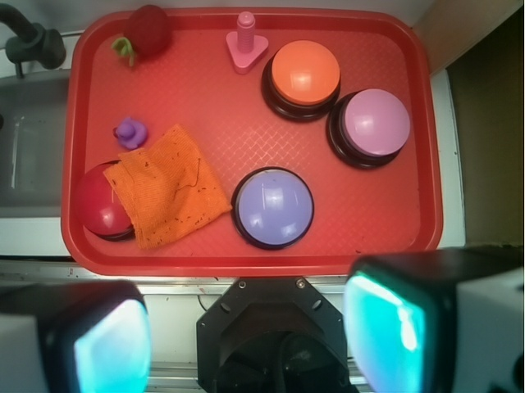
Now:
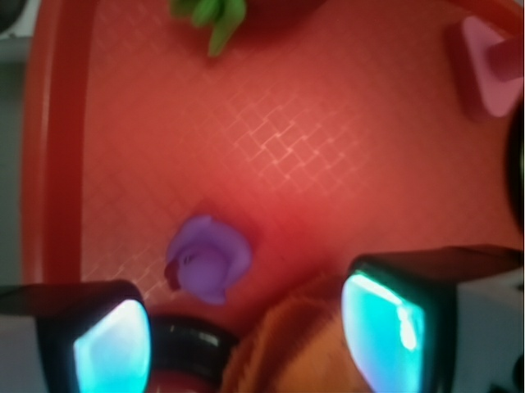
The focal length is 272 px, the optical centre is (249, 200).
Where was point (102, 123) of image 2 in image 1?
[95, 94]
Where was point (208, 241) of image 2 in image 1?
[128, 121]
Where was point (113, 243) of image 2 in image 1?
[98, 135]
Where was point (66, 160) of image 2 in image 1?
[82, 105]
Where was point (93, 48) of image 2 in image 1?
[93, 70]
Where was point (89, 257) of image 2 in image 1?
[89, 141]
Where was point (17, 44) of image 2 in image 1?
[63, 72]
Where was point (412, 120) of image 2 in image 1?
[212, 78]
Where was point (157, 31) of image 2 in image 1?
[114, 62]
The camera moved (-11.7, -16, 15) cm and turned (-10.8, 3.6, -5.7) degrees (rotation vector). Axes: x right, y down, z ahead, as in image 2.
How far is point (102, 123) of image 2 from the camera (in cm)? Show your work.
Same point in image 1: (95, 94)
Lens distortion: too large to triangulate
Depth ≈ 10.7 cm
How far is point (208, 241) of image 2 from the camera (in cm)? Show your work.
Same point in image 1: (128, 121)
Lens distortion: small
Without the rotation = (128, 121) rotated by (10.8, -3.6, 5.7) degrees = (108, 43)
Disparity in y = 43 - 241 = -198 px
Pixels from centre = 43 - 200 = -157 px
Depth = (focal length · move down - pixels from centre · move ahead) / disparity = (272 · (-16) - (-157) · 15) / (-198) = (-4352 - (-2355)) / (-198) = -1997 / (-198) = 10.1 cm
